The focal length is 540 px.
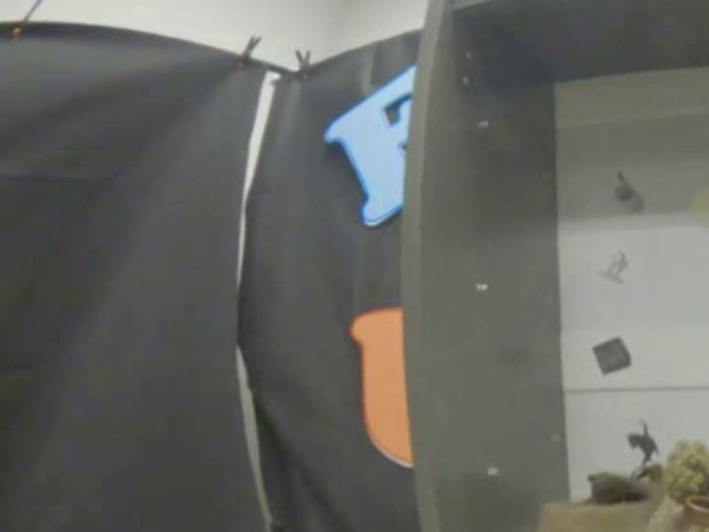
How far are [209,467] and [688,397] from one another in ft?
2.786

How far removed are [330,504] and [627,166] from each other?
78.9 cm

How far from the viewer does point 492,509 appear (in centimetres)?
36.9

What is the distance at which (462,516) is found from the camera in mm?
336

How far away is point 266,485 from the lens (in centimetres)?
100.0

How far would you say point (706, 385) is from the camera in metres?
0.440

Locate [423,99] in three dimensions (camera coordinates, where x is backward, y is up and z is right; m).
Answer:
(-0.408, 0.150, 0.041)

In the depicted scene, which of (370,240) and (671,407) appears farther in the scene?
(370,240)

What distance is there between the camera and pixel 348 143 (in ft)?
3.663

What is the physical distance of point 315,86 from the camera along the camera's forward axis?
126.9cm

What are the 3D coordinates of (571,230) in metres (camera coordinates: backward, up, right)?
(-0.577, 0.051, 0.240)

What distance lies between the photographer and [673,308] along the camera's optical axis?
0.482 m

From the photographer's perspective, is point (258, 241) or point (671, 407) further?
point (258, 241)

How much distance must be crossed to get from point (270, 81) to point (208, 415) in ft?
2.951

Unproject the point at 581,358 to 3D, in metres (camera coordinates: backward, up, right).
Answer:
(-0.533, -0.114, 0.243)

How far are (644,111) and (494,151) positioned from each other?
233mm

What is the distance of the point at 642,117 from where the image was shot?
0.554 metres

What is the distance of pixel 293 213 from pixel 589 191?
2.222 feet

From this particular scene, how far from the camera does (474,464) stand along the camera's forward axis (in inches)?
14.43

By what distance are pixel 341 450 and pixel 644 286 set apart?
620 millimetres

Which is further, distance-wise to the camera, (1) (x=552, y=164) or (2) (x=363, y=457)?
(2) (x=363, y=457)
